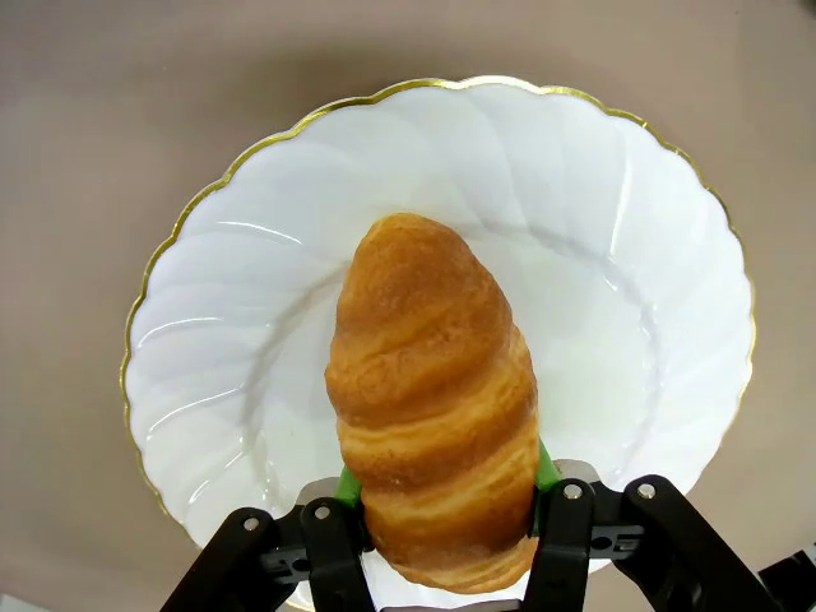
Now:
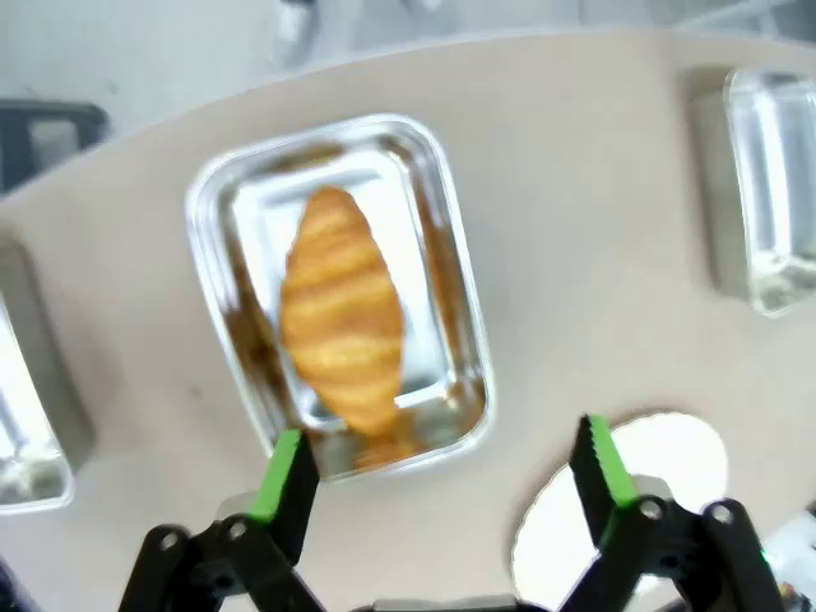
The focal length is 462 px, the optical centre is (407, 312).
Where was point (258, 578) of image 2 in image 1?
on the gripper
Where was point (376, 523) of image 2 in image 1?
out of view
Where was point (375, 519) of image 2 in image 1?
out of view
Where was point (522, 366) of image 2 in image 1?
out of view
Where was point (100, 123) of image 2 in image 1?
out of view
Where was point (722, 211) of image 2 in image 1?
out of view
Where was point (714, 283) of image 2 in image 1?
out of view
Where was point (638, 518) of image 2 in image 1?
on the gripper
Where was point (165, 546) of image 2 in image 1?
on the gripper
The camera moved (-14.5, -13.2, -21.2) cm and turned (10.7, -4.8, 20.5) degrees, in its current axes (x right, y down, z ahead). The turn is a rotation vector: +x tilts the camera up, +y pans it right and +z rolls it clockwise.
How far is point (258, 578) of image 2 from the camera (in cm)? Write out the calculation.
Same point in image 1: it moves with the camera, so can't triangulate
Depth ≈ 8.0 cm
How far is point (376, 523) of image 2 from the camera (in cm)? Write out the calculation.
Same point in image 1: out of view, so can't triangulate
Depth ≈ 32.0 cm
